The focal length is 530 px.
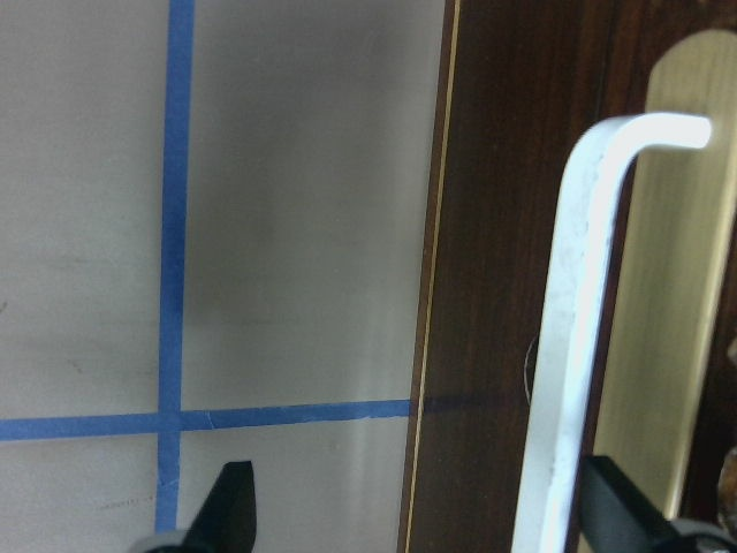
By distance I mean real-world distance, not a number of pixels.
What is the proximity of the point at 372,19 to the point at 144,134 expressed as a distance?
117 mm

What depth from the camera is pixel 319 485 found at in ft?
0.943

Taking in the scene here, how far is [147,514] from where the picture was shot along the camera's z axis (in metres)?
0.259

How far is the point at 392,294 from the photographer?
281 millimetres

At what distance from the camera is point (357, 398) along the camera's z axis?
285 mm

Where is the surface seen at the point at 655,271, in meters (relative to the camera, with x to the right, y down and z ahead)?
(0.071, -0.002, 0.134)

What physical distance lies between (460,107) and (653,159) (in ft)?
0.412

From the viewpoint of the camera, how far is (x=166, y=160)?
0.232 m

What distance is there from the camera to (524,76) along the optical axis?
0.660ft

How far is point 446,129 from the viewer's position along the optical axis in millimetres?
259

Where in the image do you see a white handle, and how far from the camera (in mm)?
(571,346), 128 mm

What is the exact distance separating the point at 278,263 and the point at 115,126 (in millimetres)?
90

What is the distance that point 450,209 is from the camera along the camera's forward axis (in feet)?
0.841

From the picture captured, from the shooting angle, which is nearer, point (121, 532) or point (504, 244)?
point (504, 244)

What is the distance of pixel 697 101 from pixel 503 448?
0.482 feet

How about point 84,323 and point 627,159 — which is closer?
point 627,159

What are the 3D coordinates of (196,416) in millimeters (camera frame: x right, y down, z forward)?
(-85, 67, 258)
